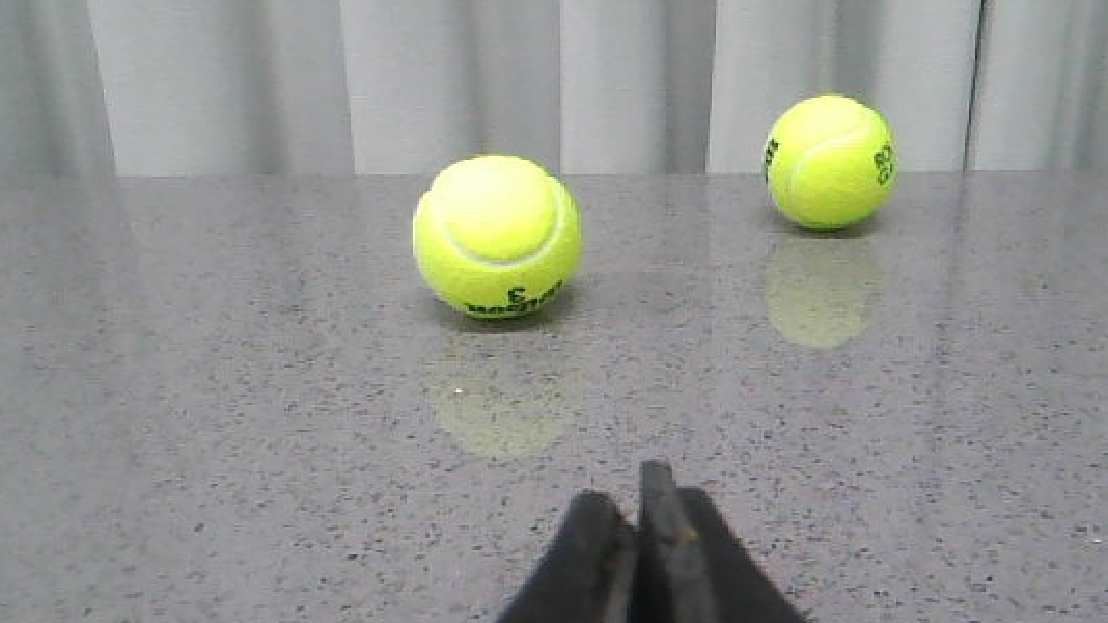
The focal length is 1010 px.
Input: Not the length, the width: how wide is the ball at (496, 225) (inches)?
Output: 3 in
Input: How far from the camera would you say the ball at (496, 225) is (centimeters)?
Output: 40 cm
